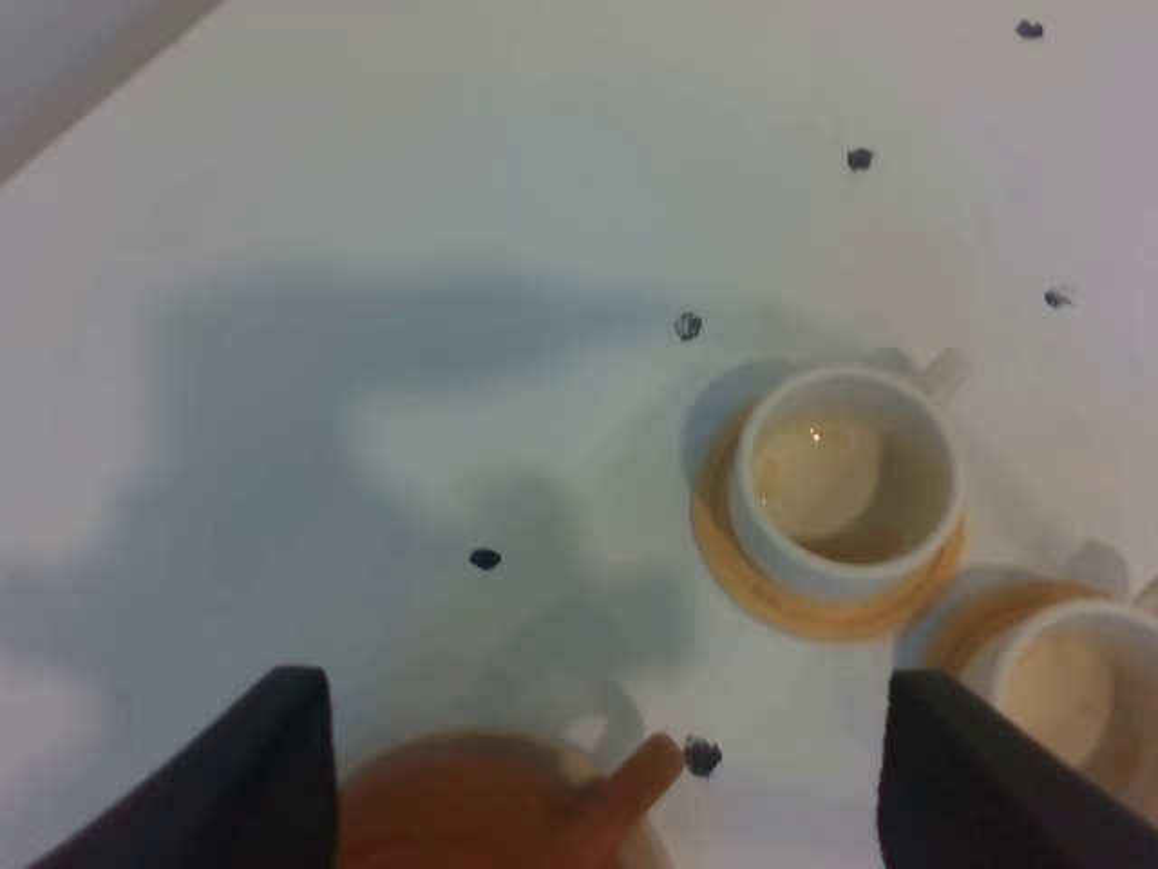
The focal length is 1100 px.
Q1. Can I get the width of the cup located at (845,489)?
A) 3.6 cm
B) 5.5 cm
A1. B

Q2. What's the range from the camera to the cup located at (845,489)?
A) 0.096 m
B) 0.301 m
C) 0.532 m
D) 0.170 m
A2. B

